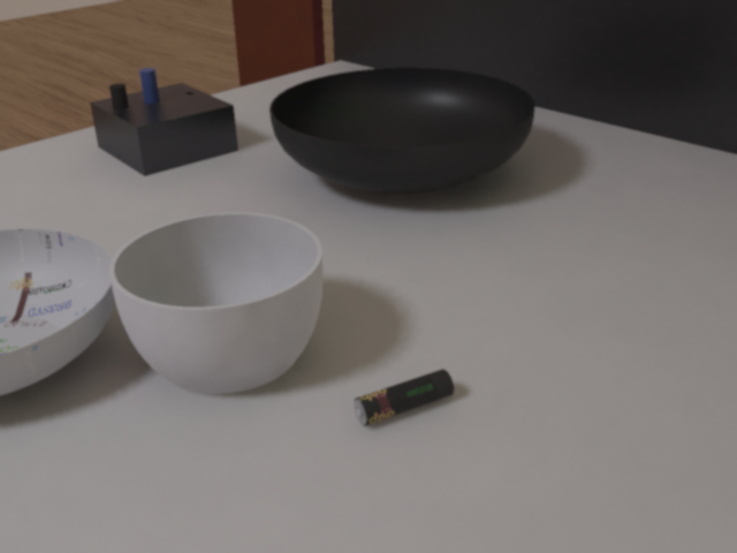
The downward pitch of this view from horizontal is 29 deg.
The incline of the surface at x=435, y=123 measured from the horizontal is 32 deg.
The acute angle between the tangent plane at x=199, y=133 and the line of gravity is 0 deg.
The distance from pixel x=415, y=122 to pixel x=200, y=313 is 41 cm.
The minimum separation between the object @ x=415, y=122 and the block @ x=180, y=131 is 5 cm.
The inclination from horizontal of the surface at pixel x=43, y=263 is 57 deg.
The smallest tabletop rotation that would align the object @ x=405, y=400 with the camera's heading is 63 deg.
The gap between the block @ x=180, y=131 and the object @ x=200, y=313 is 23 cm.
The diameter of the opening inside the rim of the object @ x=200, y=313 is 11 cm.
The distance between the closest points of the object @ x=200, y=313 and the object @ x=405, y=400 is 4 cm.
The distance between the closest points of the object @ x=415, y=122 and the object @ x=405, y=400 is 20 cm.
